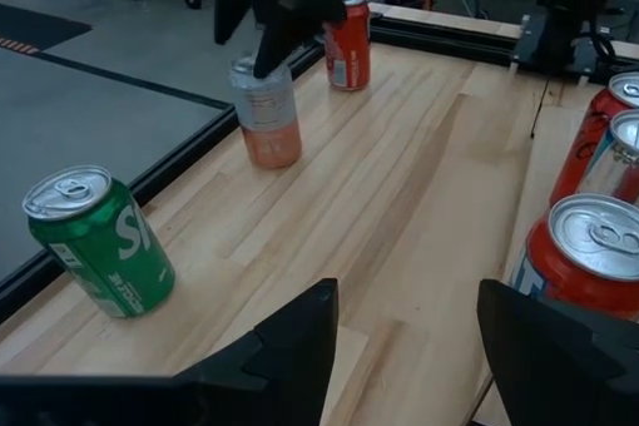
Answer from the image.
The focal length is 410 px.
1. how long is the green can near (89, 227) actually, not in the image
0.129 m
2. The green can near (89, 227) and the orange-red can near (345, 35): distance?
0.410 m
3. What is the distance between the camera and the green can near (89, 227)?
0.273 m
